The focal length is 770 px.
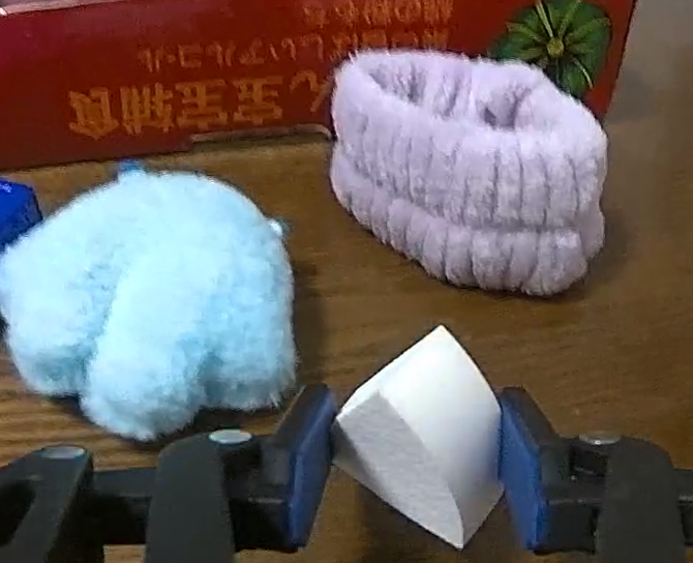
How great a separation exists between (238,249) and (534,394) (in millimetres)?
94

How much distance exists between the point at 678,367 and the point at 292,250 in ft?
0.438

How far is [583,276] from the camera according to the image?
259mm

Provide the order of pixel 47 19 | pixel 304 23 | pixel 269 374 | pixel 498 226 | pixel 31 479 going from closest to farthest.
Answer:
pixel 31 479 → pixel 269 374 → pixel 498 226 → pixel 47 19 → pixel 304 23

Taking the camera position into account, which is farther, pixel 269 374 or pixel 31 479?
pixel 269 374

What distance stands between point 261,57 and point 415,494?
19.6 centimetres

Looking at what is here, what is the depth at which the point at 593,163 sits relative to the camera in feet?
0.736

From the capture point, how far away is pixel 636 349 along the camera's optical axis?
23.3cm

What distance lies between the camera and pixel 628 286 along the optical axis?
25.6 centimetres

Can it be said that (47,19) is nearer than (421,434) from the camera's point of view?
No

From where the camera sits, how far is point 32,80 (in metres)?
0.269

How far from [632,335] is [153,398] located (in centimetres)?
14.9

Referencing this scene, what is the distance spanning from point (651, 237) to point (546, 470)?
197 millimetres

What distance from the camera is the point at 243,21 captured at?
272 millimetres

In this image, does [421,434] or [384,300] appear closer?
[421,434]

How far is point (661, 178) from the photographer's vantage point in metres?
0.311

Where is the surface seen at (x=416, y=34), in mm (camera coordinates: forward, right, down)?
(291, 27, -96)

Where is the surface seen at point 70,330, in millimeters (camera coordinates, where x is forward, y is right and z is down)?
(192, -72, 14)

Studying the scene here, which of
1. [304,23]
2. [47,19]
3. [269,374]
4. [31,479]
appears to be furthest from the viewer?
[304,23]

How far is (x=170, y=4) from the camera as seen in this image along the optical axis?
261 mm

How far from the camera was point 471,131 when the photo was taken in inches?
8.92

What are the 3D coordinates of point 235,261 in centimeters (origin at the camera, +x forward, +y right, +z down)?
(20.5, -3.0, -0.5)

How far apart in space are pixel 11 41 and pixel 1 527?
22.1cm
